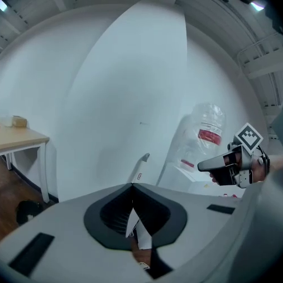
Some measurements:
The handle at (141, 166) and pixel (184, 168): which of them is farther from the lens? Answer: pixel (184, 168)
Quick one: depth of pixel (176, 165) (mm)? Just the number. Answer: 563
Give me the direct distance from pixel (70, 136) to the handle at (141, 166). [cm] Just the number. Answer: 36.3
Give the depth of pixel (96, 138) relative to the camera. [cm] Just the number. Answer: 33.5
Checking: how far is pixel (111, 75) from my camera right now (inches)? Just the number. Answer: 12.0
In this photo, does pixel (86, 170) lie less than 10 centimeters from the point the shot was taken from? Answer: No.
